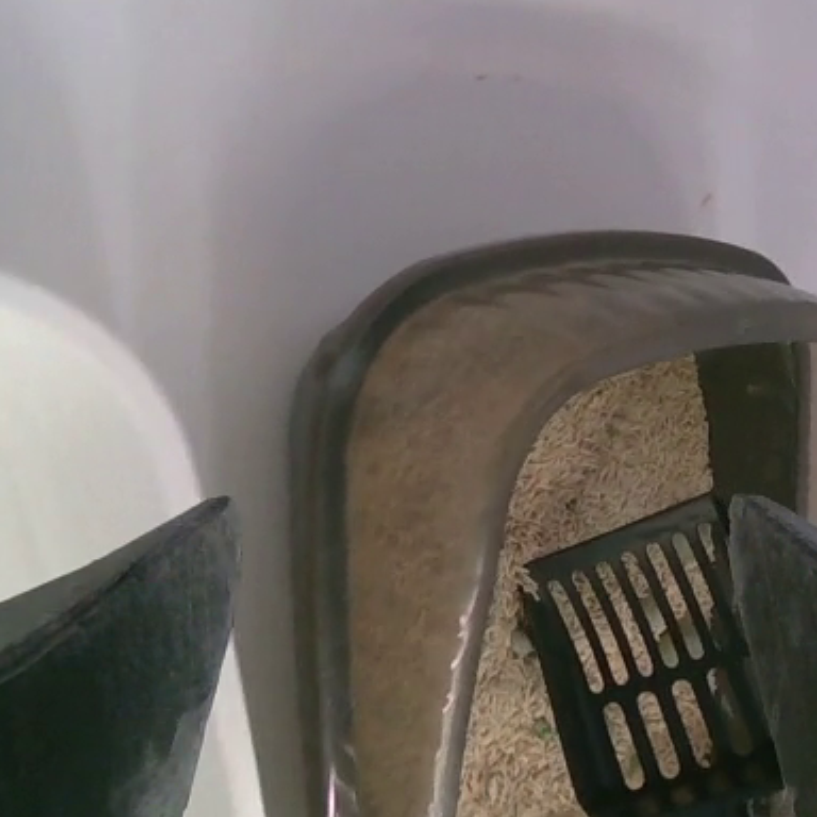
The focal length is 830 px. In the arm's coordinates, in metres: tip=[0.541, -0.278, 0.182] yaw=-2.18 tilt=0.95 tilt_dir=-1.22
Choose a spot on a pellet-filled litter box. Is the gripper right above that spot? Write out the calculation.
Pellet-filled litter box: at (528, 396)
Going straight down, the gripper lands at: (183, 417)
Offset right in the image ≈ 0.055 m
Offset up in the image ≈ 0.013 m
Image right, in the arm's axes = (cos(yaw), sin(yaw)) = (cos(-2.18), sin(-2.18)) = (-0.572, -0.820)
Image up, in the arm's axes = (-sin(yaw), cos(yaw)) = (0.820, -0.572)
Move = offset right × image right + offset up × image up = 0.055 × (-0.572, -0.820) + 0.013 × (0.820, -0.572) = (-0.021, -0.053) m
Target = tip + move = (0.541, -0.278) + (-0.021, -0.053) = (0.520, -0.331) m
Length of the move = √((-0.021)² + (-0.053)²) = 0.057 m
Lined up (within 0.02 m)? 0.057 ≥ 0.02, so no
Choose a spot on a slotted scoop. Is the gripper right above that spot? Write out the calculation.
Slotted scoop: at (628, 620)
Going straight down, the gripper lands at: (183, 417)
Offset right in the image ≈ 0.158 m
Offset up in the image ≈ -0.094 m
Image right, in the arm's axes = (cos(yaw), sin(yaw)) = (cos(-2.18), sin(-2.18)) = (-0.572, -0.820)
Image up, in the arm's axes = (-sin(yaw), cos(yaw)) = (0.820, -0.572)
Move = offset right × image right + offset up × image up = 0.158 × (-0.572, -0.820) + (-0.094) × (0.820, -0.572) = (-0.167, -0.076) m
Target = tip + move = (0.541, -0.278) + (-0.167, -0.076) = (0.374, -0.354) m
Length of the move = √((-0.167)² + (-0.076)²) = 0.183 m
Lined up (within 0.02 m)? 0.183 ≥ 0.02, so no
